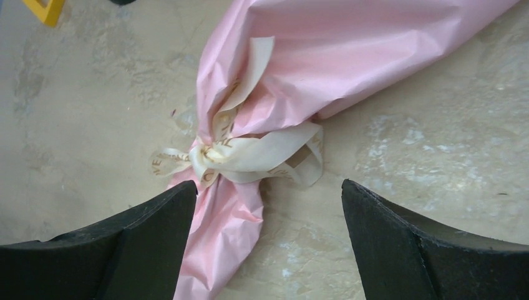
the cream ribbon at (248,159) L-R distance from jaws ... left 1.4 cm
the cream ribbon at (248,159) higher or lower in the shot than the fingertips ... higher
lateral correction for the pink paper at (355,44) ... right 5.9 cm
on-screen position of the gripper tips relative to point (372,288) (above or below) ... above
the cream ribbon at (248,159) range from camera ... 21.0 cm
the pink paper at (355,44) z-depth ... 17.9 cm
